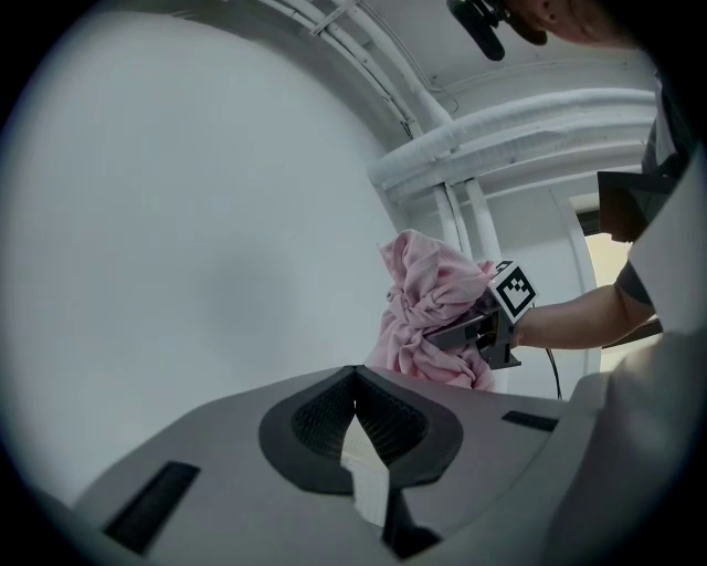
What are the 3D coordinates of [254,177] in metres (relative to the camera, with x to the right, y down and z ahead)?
(-0.291, -0.309, 0.393)

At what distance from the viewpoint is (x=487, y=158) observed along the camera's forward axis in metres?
0.62

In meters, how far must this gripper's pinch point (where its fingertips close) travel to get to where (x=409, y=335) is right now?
0.14

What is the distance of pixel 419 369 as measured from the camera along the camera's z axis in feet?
0.70

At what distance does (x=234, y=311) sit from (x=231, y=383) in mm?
162

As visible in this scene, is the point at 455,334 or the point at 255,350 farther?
the point at 255,350

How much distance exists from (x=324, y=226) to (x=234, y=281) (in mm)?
352

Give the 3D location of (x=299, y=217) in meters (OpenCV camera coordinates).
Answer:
(-0.176, -0.213, 0.499)

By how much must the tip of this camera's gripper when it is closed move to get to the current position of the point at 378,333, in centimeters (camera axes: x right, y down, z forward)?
(9.4, 16.5, 60.1)

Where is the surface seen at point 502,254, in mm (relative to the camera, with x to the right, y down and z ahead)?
(883, -174, 804)

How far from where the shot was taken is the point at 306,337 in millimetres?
454

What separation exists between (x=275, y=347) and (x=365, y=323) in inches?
14.37

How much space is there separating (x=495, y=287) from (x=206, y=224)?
22.18 inches

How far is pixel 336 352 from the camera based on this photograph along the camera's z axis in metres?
0.53

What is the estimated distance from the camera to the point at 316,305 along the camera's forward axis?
1.637 ft

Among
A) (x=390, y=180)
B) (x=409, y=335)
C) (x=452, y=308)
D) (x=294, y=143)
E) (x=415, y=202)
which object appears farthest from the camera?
(x=415, y=202)

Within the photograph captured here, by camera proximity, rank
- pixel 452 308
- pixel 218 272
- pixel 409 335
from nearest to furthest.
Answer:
pixel 452 308, pixel 409 335, pixel 218 272

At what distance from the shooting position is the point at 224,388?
272mm

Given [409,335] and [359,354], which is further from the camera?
[359,354]

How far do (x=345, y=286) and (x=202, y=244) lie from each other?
1.472ft

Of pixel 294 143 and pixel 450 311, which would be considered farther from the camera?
pixel 294 143

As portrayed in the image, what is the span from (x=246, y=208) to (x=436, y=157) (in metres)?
0.99

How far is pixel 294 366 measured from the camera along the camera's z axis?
1.343ft

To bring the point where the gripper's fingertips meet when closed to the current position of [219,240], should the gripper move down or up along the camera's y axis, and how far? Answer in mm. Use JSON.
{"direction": "up", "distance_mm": 154}

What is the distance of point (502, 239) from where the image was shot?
80.8cm

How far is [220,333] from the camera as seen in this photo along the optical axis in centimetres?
29.4

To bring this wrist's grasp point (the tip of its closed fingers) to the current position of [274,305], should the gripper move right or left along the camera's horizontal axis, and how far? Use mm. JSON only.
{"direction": "left", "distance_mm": 214}
